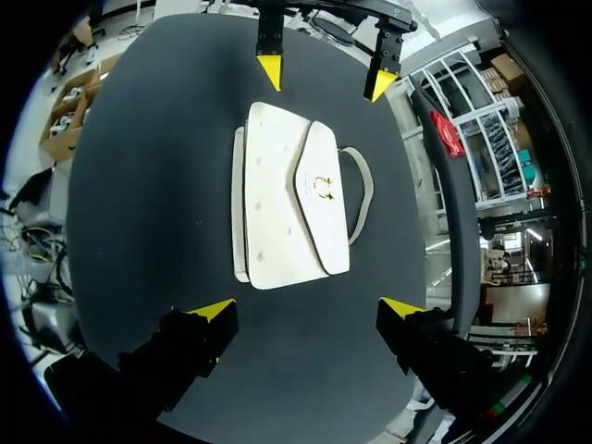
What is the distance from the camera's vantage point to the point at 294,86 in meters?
0.289

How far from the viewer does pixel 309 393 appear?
0.232 metres

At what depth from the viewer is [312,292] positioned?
0.848 feet

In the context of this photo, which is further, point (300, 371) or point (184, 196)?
point (300, 371)

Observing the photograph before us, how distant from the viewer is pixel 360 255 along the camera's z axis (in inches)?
12.41

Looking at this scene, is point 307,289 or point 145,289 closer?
point 145,289

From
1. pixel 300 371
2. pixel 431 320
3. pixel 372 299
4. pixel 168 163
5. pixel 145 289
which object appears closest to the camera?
pixel 431 320

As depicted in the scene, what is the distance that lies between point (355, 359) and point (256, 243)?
0.283 metres

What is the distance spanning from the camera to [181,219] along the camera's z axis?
0.602 feet

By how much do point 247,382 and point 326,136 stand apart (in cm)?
34.3

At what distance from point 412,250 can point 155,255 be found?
18.94 inches

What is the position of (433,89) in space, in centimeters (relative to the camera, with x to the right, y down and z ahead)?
(197.0, -218.1, 196.2)

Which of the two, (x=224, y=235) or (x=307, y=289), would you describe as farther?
(x=307, y=289)

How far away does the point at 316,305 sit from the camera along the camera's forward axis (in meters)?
0.260

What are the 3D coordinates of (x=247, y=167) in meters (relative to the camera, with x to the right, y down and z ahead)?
(-0.056, -0.059, 0.174)

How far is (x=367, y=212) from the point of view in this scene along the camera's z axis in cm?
33.8

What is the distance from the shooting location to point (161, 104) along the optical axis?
168 mm

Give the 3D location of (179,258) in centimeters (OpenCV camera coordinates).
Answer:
(-13.7, 3.2, 17.8)

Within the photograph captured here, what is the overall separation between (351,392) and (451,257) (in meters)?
0.833

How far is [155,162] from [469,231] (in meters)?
1.279

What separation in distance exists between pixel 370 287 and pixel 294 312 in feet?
0.497

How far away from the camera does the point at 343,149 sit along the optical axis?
32.0 cm

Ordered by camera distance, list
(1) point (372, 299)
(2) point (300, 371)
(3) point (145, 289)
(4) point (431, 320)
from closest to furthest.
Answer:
(4) point (431, 320) < (3) point (145, 289) < (2) point (300, 371) < (1) point (372, 299)
